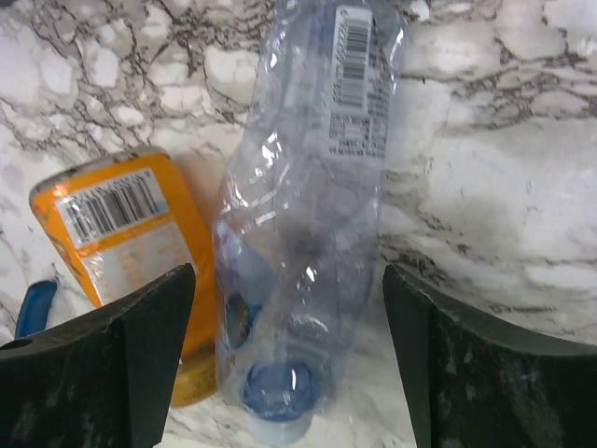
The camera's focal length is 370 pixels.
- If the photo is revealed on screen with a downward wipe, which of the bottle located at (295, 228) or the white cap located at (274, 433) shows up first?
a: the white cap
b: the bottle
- b
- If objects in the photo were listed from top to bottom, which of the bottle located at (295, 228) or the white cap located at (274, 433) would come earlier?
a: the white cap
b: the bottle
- b
